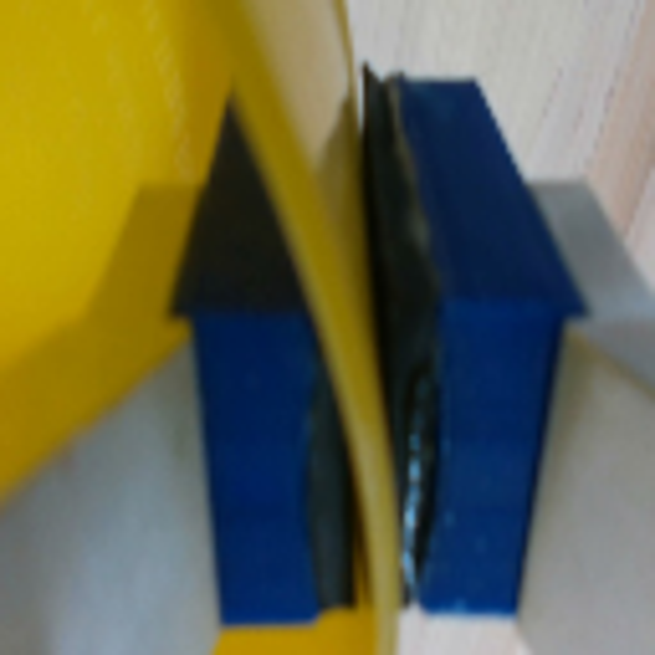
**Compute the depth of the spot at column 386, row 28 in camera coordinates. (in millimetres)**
The camera is 285 millimetres from the spot at column 386, row 28.

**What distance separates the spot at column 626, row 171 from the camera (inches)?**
The camera is 12.7 inches from the spot at column 626, row 171.

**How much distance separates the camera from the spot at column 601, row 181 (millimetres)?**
324 millimetres or so.

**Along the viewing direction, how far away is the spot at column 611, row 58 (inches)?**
That's 11.7 inches.

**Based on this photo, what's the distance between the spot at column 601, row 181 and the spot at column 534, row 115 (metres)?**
It comes to 0.048 metres.

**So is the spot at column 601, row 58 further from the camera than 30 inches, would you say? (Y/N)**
N

